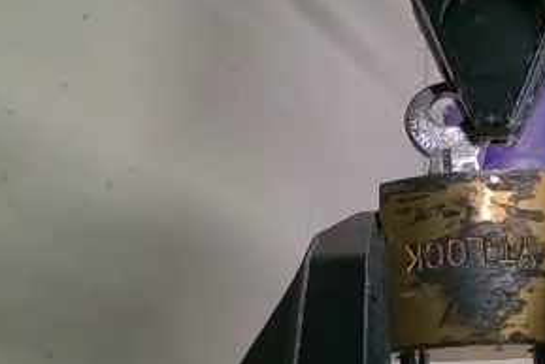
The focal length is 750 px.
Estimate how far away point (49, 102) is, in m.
0.185
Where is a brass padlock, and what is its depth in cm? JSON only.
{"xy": [470, 236], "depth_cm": 9.3}
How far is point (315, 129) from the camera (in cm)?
28.6
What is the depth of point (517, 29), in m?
0.105
